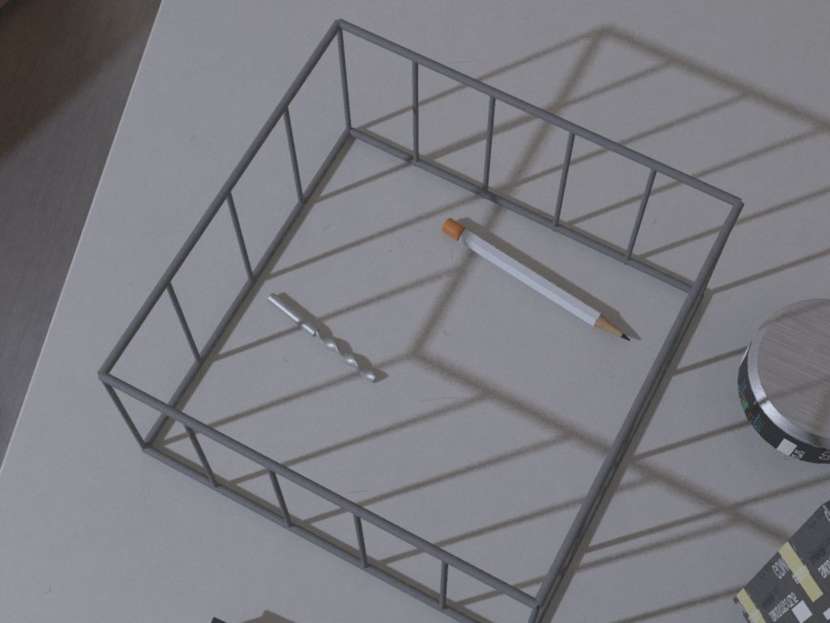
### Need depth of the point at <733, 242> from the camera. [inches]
31.6 inches.

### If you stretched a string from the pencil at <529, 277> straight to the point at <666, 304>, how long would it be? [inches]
3.1 inches.

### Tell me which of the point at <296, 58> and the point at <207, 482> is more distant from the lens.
The point at <296, 58>.

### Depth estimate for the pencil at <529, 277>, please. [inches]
30.9 inches.

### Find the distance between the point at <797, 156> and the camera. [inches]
32.5 inches.

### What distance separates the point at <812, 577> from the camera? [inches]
23.7 inches.

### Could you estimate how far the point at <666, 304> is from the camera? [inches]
31.0 inches.

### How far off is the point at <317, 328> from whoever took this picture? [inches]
30.6 inches.

